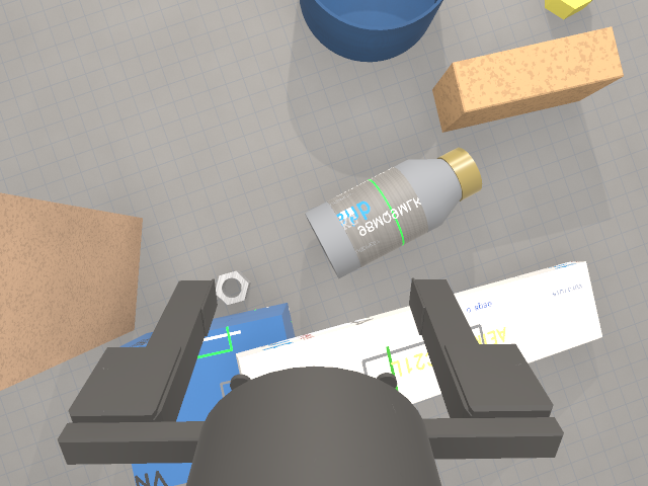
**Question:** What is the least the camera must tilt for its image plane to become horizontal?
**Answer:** 1 degree

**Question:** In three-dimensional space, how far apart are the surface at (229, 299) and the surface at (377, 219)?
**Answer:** 0.107 meters

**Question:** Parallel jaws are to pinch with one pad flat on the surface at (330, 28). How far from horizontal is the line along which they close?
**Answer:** 1 degree

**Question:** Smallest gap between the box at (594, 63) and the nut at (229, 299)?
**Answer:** 0.160 meters

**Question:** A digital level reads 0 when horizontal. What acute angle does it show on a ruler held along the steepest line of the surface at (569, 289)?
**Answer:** 16 degrees

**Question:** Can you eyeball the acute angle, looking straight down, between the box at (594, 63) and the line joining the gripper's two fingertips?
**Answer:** 13 degrees

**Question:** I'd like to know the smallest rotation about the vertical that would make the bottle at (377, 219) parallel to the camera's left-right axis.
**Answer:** 28 degrees

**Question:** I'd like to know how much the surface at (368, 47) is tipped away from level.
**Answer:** 89 degrees

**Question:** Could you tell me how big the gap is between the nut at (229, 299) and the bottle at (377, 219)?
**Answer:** 0.052 meters

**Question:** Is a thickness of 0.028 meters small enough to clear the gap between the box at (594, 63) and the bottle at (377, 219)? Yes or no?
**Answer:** no

